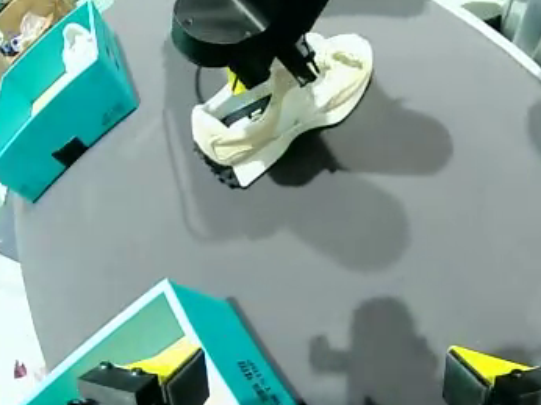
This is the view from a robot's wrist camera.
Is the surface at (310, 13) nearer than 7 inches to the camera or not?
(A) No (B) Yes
A
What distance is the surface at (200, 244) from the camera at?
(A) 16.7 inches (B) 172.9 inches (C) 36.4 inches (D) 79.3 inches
A
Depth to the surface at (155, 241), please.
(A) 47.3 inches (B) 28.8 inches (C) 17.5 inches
C
